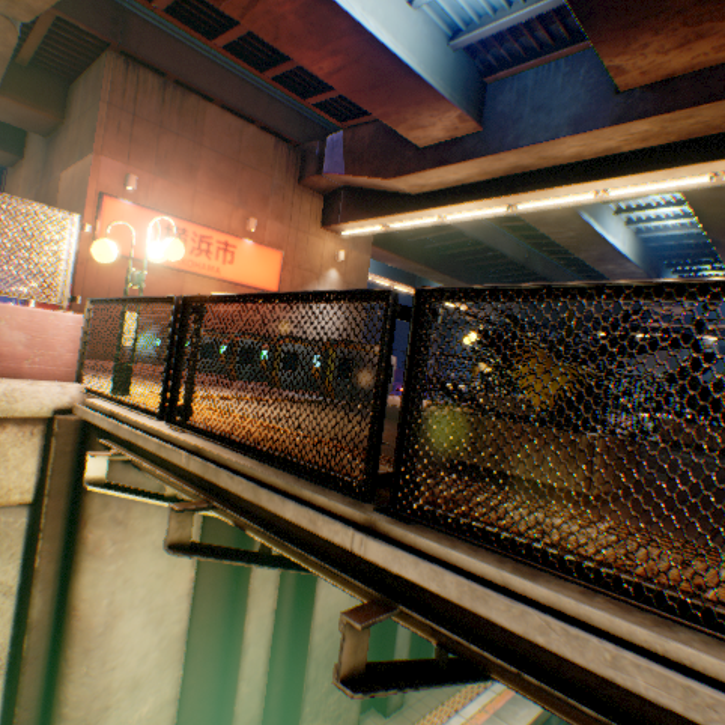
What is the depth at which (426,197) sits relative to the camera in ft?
53.3

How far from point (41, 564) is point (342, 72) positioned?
1153 centimetres

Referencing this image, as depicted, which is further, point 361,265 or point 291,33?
point 361,265

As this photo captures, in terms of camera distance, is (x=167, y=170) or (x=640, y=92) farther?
(x=167, y=170)

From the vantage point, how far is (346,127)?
16932 mm

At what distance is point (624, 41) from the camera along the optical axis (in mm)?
9740

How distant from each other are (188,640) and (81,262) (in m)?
10.6

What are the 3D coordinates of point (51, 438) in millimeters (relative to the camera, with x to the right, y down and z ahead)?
(-3677, 893, 5389)

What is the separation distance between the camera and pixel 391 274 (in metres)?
37.6

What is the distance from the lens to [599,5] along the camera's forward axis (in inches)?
349

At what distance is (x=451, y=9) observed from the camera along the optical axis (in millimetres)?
11254

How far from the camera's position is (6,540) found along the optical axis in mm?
5326

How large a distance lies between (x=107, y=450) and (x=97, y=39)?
46.7 ft

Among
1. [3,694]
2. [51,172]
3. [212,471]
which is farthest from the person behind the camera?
[51,172]

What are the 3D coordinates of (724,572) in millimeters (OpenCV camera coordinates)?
(1555, 906, 2277)

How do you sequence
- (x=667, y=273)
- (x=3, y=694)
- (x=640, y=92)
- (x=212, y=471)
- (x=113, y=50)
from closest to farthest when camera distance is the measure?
(x=212, y=471), (x=3, y=694), (x=640, y=92), (x=113, y=50), (x=667, y=273)

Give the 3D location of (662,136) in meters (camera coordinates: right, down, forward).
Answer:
(6.81, -5.21, 11.58)

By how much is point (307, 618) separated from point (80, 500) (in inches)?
179

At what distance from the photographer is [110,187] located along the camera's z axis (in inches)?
520

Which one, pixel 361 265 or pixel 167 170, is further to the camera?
pixel 361 265

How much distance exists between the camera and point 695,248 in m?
26.7

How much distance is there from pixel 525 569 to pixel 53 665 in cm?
615

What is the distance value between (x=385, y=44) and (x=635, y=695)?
11627 millimetres
